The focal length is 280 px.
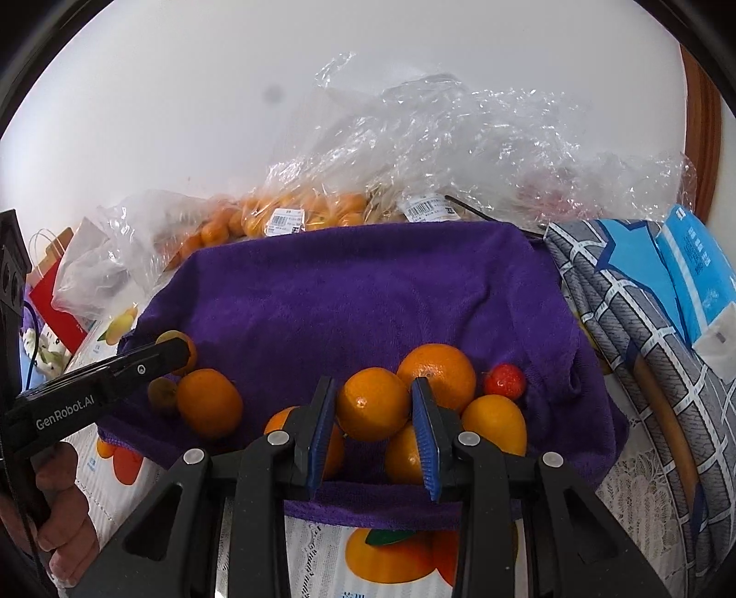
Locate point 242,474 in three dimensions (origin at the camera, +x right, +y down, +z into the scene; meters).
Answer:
(-0.034, 0.042, 0.059)

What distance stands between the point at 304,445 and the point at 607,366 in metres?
0.197

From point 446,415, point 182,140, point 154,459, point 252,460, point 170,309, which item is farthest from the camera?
point 182,140

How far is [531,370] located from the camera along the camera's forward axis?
14.4 cm

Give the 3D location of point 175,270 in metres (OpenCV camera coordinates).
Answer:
(-0.271, -0.059, 0.316)

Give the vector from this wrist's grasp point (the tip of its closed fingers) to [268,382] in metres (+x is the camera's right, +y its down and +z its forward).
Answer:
(-0.070, 0.009, 0.046)

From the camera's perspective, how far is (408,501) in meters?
0.091

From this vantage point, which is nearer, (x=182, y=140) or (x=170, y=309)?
(x=170, y=309)

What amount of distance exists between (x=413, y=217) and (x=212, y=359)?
216 millimetres

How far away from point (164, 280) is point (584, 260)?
455 millimetres

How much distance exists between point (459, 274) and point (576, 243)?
9.7 centimetres

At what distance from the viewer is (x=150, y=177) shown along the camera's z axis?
374 millimetres

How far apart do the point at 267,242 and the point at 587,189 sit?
363 mm

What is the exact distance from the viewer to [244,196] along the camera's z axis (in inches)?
14.45

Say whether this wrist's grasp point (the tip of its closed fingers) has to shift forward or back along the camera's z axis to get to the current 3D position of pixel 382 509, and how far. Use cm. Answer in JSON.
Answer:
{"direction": "back", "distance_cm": 3.5}

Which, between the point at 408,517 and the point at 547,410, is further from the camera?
the point at 547,410

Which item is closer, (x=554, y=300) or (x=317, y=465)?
(x=317, y=465)

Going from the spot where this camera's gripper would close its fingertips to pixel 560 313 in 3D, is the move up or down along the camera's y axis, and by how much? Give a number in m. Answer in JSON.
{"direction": "up", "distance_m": 0.037}

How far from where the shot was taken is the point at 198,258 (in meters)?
0.261

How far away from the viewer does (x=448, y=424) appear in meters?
0.086

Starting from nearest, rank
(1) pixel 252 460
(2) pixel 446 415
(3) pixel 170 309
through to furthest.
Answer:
(1) pixel 252 460
(2) pixel 446 415
(3) pixel 170 309

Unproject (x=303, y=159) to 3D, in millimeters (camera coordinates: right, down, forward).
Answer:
(-92, -203, 327)

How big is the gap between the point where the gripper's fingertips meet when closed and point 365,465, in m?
0.042

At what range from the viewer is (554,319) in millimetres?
143

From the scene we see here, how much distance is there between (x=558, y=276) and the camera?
0.630ft

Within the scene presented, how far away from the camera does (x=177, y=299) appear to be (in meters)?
0.230

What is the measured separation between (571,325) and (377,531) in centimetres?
15.0
